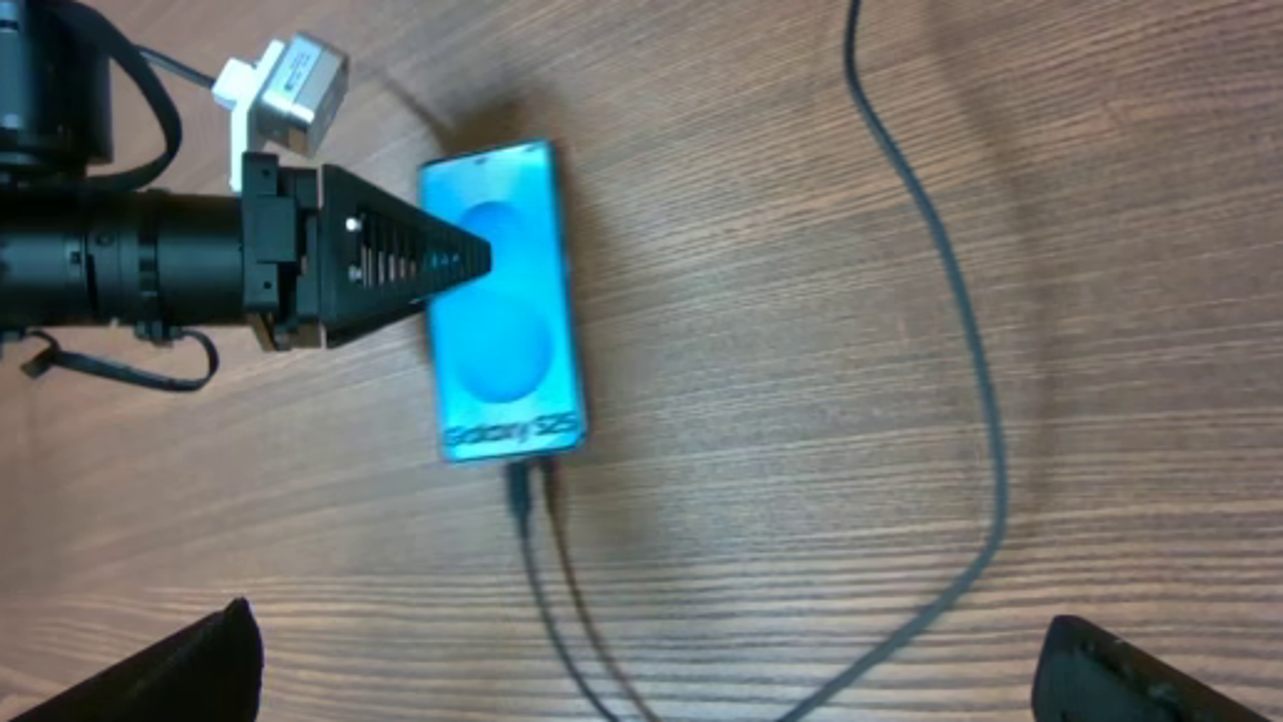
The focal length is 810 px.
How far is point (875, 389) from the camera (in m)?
0.302
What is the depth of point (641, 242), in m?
0.356
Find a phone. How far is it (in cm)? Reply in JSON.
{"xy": [509, 384], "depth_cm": 36.8}
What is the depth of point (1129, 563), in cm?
25.9
